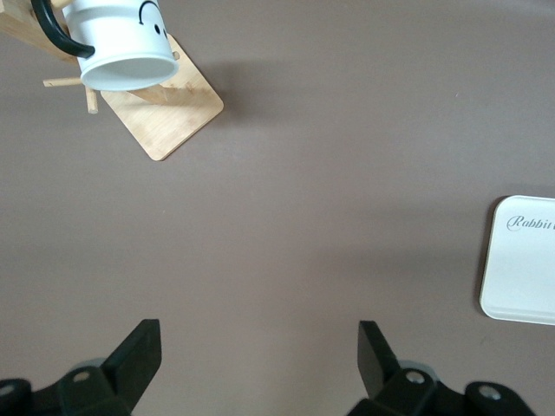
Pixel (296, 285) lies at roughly 61.2 centimetres from the camera.
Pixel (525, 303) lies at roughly 59.0 centimetres from the camera.
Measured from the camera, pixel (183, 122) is 58.1 centimetres away.
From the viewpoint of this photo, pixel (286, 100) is 57.6 centimetres away.
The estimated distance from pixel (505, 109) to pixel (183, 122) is 54.6 centimetres.
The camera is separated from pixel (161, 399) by 65.3 centimetres.
